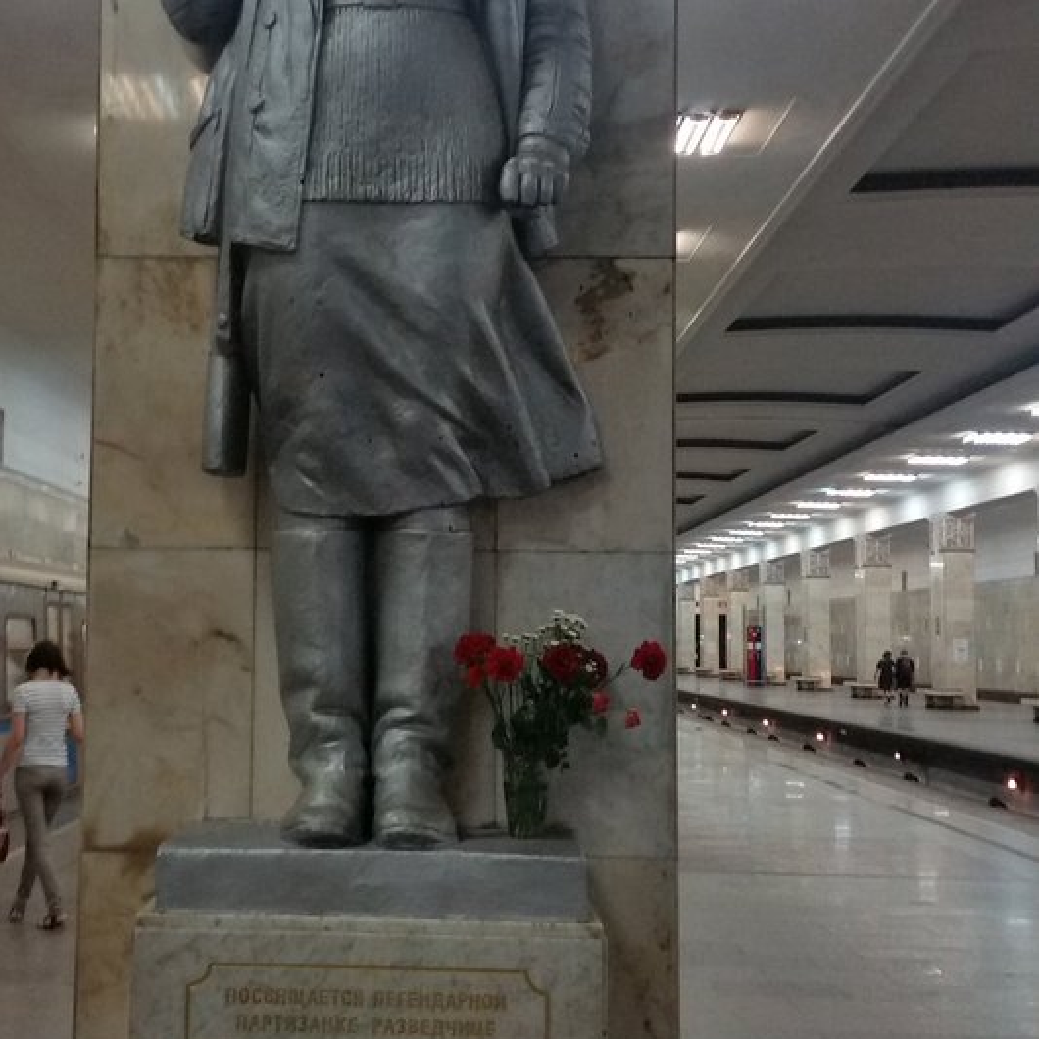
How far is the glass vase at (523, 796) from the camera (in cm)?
367.6
